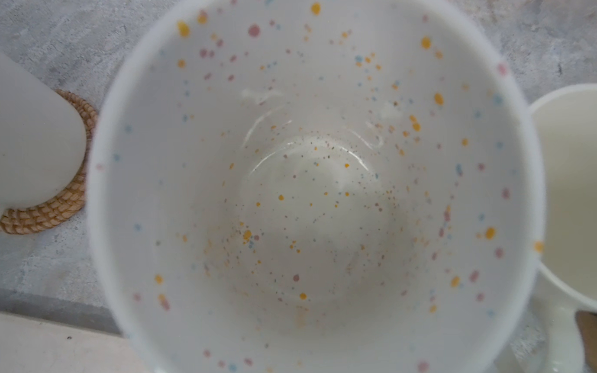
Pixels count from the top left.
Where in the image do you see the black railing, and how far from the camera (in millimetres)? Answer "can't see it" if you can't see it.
can't see it

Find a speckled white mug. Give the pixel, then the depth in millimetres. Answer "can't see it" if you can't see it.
313,196, 139 mm

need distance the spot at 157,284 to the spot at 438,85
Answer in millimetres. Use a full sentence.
A straight line from the spot at 157,284 to the spot at 438,85 would be 80 mm long.

